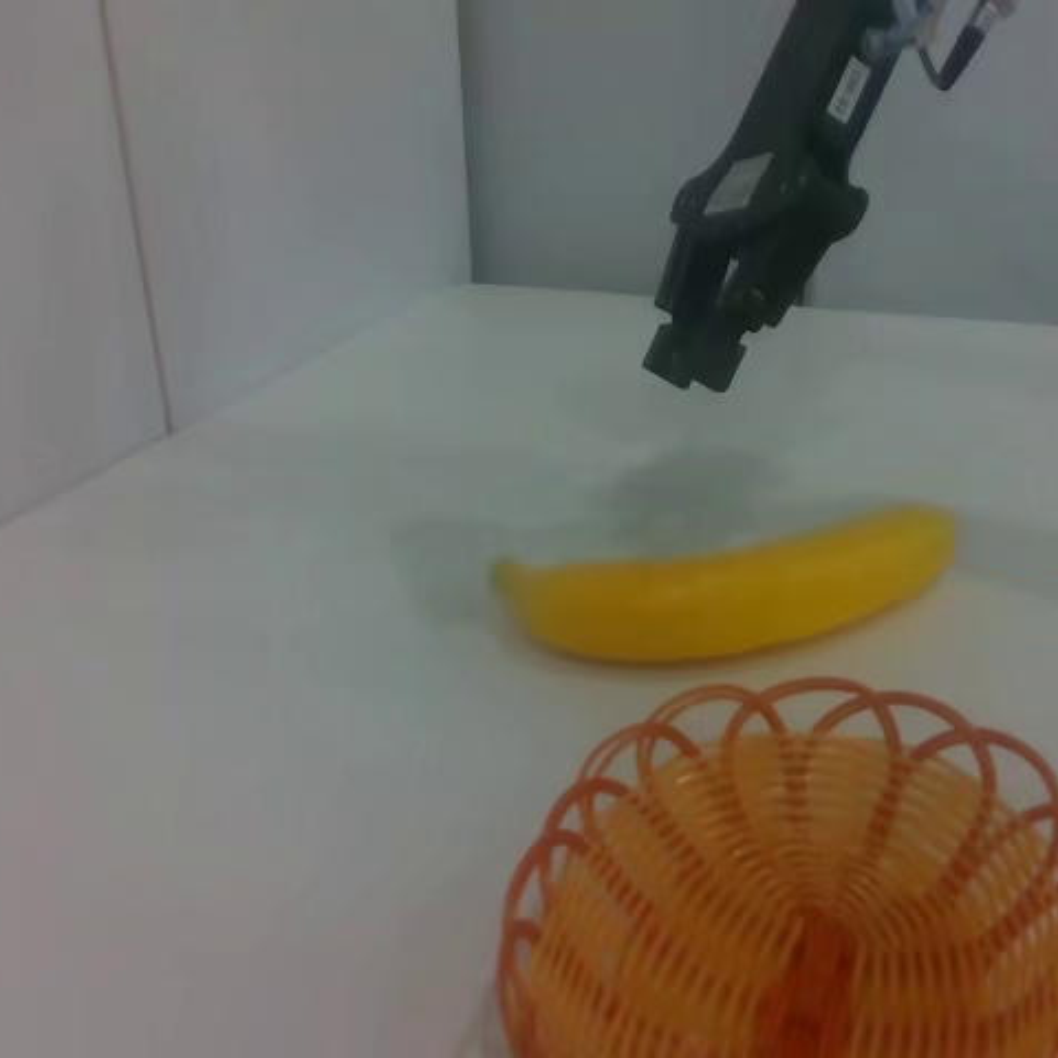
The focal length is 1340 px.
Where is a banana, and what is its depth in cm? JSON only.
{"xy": [792, 589], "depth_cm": 47.8}
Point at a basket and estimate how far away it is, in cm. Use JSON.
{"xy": [768, 887], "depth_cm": 34.1}
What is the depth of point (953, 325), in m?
0.85
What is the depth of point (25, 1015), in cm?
33.6
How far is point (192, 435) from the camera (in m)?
0.71
